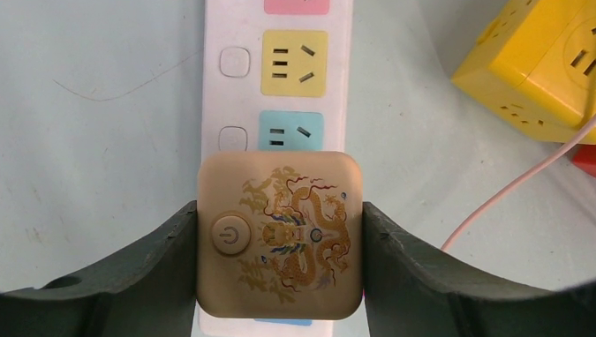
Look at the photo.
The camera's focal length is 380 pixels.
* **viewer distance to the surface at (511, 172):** 22 cm
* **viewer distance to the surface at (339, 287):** 12 cm
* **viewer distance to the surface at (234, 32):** 20 cm
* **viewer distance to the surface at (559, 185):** 22 cm
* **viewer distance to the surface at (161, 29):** 23 cm
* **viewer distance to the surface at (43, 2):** 24 cm
